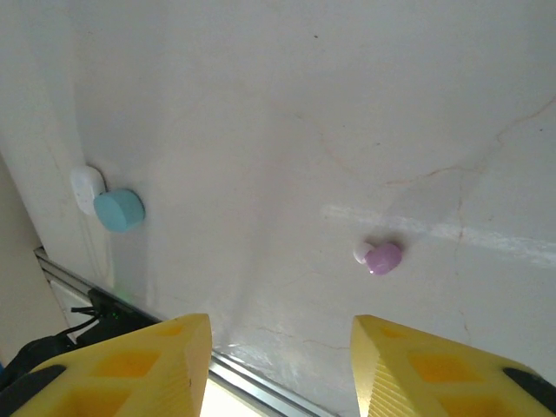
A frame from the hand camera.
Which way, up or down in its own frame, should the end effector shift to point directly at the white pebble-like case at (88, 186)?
Down
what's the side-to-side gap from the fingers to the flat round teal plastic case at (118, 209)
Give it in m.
Left: 0.155 m
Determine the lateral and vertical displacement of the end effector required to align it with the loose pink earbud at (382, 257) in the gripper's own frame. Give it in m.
Right: 0.057 m; down: 0.037 m
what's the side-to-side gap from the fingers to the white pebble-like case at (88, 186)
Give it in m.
Left: 0.204 m
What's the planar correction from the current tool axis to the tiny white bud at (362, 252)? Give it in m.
Right: 0.049 m; down: 0.042 m
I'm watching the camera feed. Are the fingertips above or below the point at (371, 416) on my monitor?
Above
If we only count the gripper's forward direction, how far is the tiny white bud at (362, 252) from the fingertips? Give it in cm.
Around 10.2 cm
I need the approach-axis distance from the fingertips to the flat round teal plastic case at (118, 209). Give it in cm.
Around 21.9 cm
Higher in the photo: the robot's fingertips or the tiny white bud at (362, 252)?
The tiny white bud at (362, 252)
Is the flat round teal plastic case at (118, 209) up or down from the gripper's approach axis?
Down
